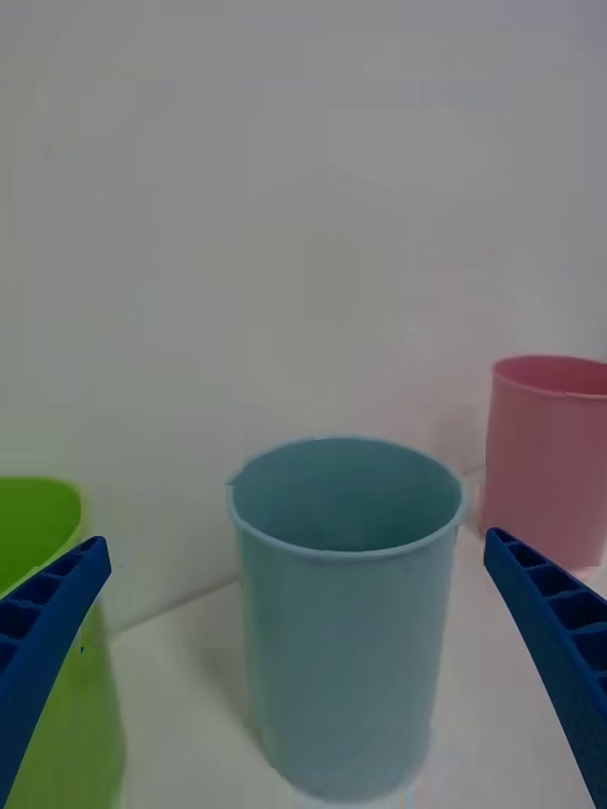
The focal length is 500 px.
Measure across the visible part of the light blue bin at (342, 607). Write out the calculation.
True span: about 13.7 cm
Opposite edges: (244, 631), (445, 609)
Span in pixels = sqrt((445 - 244)^2 + (631 - 609)^2) = 202 px
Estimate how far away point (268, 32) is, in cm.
43.9
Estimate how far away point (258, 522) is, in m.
0.39
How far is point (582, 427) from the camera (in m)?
0.52
